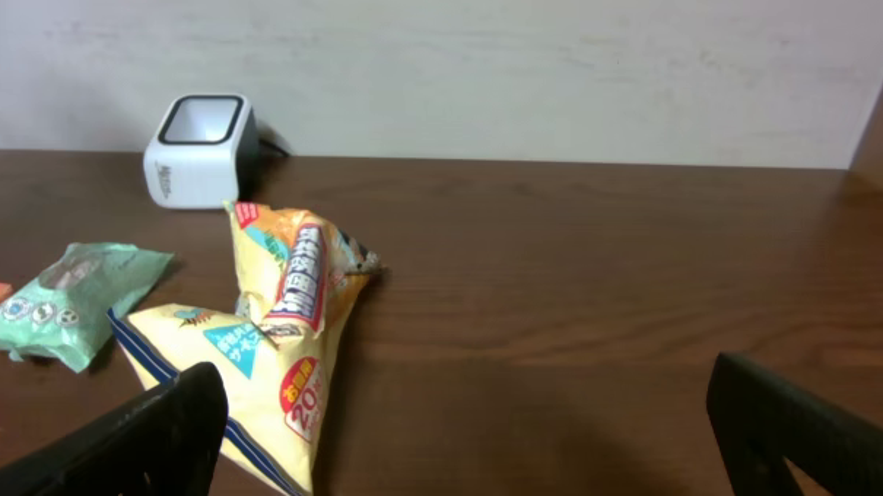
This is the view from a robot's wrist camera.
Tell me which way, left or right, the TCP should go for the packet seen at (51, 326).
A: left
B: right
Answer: A
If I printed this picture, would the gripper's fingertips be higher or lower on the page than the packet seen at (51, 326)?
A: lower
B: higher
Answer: A
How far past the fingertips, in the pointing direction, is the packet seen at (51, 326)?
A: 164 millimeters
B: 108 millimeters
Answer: A
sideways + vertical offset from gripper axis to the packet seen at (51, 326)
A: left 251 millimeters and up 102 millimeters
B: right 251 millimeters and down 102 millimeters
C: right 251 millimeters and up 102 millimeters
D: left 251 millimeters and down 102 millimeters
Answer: D
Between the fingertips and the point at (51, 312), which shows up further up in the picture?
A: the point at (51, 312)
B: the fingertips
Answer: A
